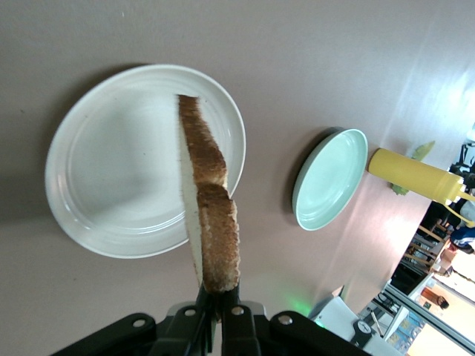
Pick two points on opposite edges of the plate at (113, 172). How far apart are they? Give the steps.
Actual span ≈ 19.7 cm
Opposite edges: (70, 236), (217, 82)
Apparent span = √((217 − 70)² + (236 − 82)²) = 213 px
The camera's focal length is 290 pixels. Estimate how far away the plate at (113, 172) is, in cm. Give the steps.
Depth = focal length × actual span ÷ apparent span = 290 × 19.7 ÷ 213 = 26.8 cm
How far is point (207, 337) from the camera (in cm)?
12.6
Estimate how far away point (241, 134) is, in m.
0.33
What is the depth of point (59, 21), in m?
0.20
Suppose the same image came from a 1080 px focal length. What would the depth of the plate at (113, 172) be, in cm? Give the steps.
Depth = focal length × actual span ÷ apparent span = 1080 × 19.7 ÷ 213 = 99.9 cm
